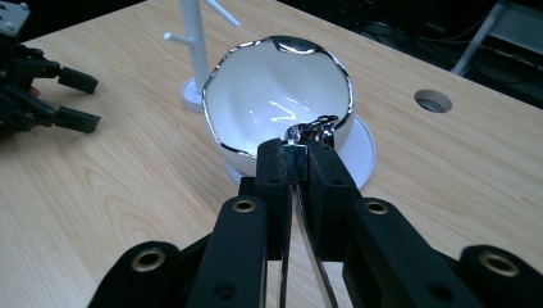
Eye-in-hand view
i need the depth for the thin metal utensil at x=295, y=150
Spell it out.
Eleven centimetres
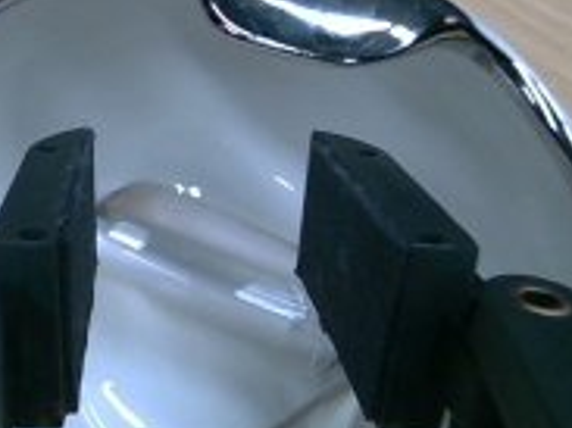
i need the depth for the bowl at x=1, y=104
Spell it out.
Fourteen centimetres
